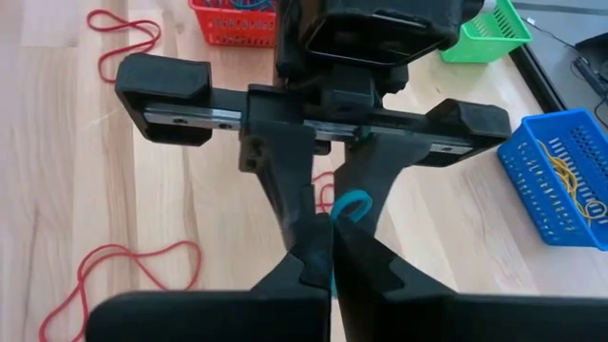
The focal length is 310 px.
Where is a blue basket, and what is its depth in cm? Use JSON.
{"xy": [568, 132], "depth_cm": 38.7}
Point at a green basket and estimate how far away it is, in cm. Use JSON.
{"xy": [482, 38], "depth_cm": 38.9}
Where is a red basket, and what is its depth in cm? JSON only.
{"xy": [237, 28], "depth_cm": 32.5}
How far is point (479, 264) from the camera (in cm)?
31.8
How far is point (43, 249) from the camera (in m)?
0.23
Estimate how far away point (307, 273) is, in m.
0.07
